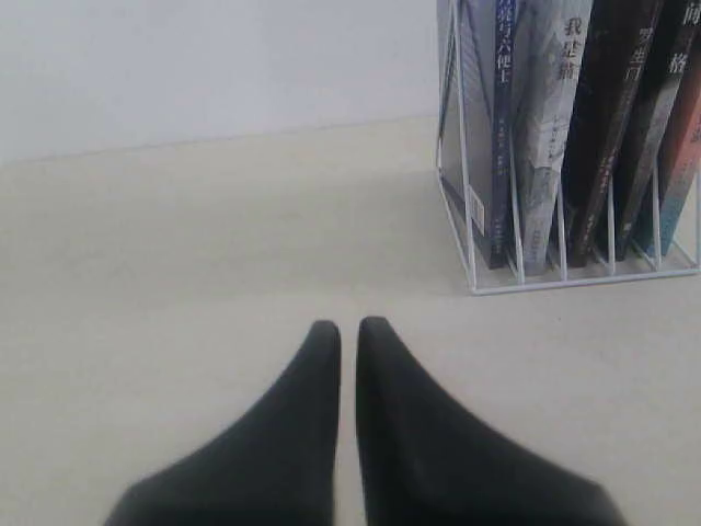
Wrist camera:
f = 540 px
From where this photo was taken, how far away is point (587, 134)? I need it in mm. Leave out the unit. 360
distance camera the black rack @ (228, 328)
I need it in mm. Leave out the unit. No black rack in this image
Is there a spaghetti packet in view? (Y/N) N
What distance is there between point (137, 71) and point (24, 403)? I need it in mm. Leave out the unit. 414
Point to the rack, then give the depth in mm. (570, 279), 396 millimetres
